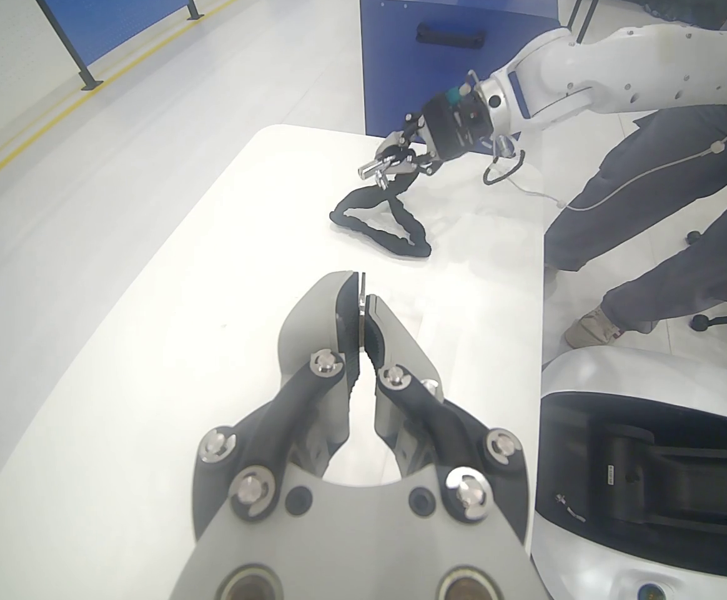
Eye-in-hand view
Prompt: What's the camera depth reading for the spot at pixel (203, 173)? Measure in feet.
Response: 5.3 feet.

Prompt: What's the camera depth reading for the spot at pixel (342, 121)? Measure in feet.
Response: 5.9 feet.

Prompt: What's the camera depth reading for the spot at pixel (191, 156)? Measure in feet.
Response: 5.6 feet.

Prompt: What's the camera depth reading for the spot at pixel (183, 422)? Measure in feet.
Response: 1.1 feet.

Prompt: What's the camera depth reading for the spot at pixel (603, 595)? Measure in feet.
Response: 1.5 feet.

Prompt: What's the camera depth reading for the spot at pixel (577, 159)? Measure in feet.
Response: 5.1 feet.

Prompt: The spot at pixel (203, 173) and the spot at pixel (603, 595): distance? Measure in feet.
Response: 7.0 feet.

